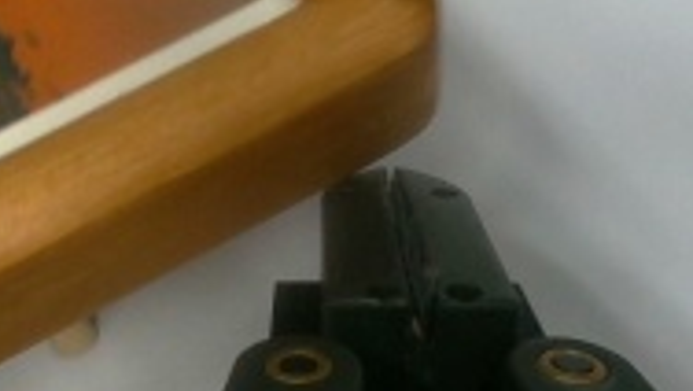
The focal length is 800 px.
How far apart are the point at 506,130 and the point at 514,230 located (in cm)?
1.9

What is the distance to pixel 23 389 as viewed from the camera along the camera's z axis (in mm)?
139

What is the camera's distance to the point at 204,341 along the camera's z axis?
0.467ft

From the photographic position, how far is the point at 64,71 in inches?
3.33

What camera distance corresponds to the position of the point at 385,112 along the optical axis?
0.089 m

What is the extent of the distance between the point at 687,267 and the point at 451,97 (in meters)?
0.053

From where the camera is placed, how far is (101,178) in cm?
9.4

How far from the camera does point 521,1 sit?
6.38 inches

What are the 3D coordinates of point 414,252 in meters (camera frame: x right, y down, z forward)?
(0.007, 0.006, 0.088)

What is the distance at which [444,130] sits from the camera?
0.154 metres

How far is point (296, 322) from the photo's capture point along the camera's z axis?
0.087 metres

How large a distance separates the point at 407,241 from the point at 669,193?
0.081 meters

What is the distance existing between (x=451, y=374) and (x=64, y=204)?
4.8 centimetres

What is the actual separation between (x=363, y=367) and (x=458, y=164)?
0.261 feet

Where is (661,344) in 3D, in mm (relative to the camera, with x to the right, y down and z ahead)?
(55, 26, 144)

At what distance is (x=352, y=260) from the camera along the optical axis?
0.282 feet

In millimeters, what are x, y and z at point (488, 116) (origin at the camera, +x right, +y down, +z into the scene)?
(27, -15, 155)

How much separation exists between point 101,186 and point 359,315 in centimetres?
3.6
